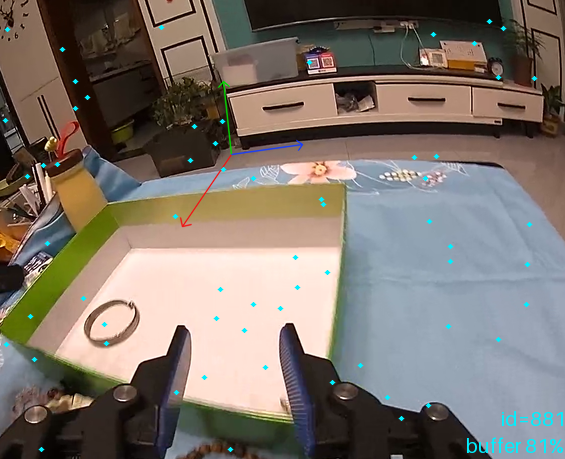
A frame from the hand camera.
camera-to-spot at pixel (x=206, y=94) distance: 5.9 feet
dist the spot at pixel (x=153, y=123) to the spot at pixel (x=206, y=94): 5.6 feet
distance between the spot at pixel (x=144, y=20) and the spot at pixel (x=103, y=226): 6.8 feet
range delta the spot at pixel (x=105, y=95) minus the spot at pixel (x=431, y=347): 7.7 feet
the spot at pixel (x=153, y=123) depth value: 10.3 feet
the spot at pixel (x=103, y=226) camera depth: 1.1 feet
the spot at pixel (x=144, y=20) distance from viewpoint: 5.4 feet
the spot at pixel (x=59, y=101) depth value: 6.6 feet
